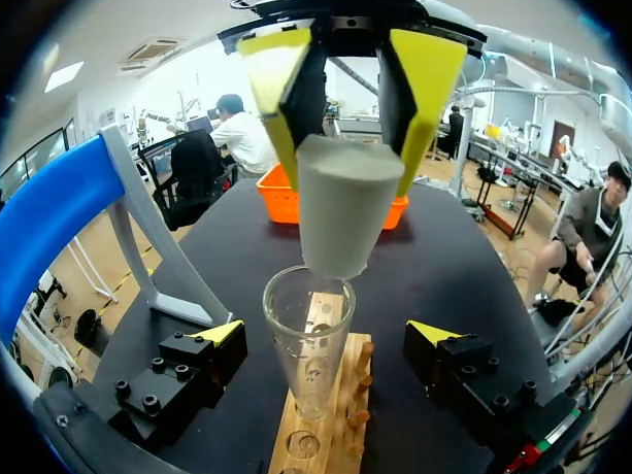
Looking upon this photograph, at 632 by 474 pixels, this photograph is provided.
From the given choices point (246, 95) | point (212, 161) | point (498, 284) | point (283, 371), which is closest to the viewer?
point (283, 371)

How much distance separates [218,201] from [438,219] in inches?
22.52

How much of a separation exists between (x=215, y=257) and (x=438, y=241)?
0.434 meters

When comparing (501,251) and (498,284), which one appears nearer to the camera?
(498,284)

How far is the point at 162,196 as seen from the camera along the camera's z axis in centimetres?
104.5

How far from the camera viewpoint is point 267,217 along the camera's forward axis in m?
0.477

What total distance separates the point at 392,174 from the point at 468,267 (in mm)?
370

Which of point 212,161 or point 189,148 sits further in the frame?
point 212,161

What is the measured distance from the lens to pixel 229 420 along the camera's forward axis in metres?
0.157

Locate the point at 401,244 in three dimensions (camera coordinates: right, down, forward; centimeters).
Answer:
(16.0, 1.4, 38.8)

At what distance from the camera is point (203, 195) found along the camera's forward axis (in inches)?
43.27

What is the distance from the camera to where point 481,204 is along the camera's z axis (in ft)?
6.398

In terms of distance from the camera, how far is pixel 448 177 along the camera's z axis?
287.0 centimetres

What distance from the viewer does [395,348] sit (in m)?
0.227

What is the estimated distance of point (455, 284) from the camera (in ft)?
0.984

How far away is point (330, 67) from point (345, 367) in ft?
17.460

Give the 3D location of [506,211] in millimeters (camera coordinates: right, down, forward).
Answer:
(2511, -365, 2066)
